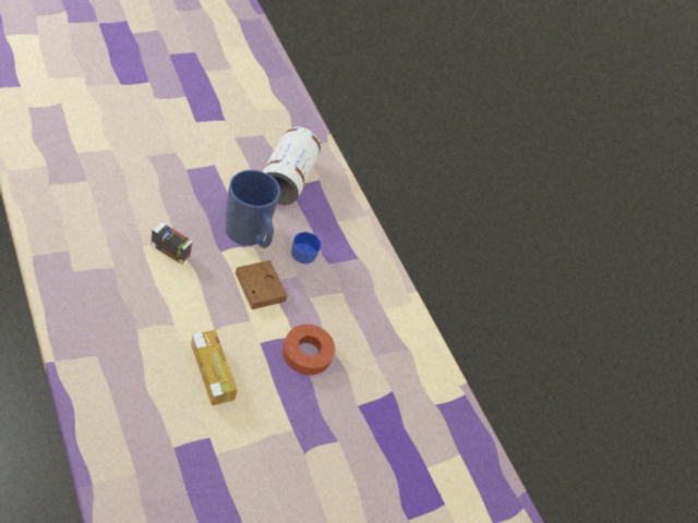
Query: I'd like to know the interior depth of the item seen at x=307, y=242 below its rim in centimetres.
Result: 2.4 cm
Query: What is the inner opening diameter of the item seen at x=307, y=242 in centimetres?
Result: 4.0 cm
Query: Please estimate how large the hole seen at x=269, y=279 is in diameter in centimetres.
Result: 1.5 cm
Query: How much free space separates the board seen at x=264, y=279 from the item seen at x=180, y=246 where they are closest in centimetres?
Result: 6.8 cm
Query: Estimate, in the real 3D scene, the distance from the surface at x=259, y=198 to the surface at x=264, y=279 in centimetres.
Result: 13.1 cm
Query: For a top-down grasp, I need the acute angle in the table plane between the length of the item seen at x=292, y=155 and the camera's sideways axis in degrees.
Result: 73°
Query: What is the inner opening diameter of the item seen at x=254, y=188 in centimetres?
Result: 6.7 cm
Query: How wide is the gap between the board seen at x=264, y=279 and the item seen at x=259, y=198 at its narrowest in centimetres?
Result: 1.8 cm
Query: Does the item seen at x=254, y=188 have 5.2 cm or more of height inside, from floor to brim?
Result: Yes
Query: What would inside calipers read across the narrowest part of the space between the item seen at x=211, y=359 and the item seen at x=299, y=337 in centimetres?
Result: 8.3 cm
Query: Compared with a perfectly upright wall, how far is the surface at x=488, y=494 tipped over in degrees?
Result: 90°
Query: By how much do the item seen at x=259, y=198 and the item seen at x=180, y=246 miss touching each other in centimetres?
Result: 6.4 cm
